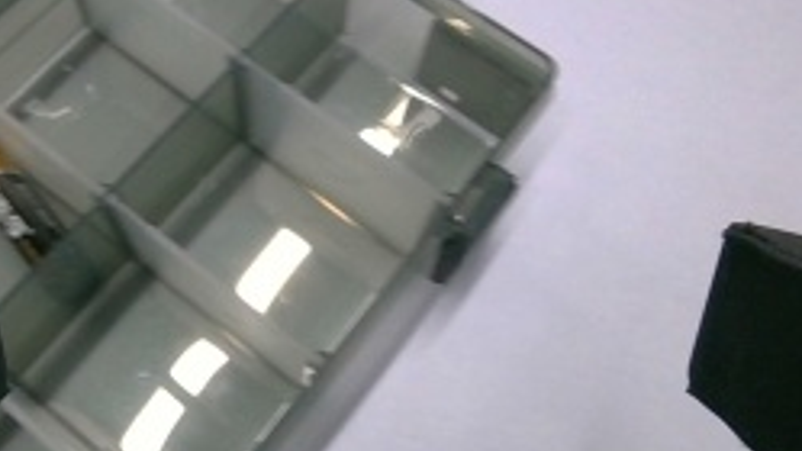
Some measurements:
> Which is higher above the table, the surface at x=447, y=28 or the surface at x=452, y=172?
surface at x=447, y=28
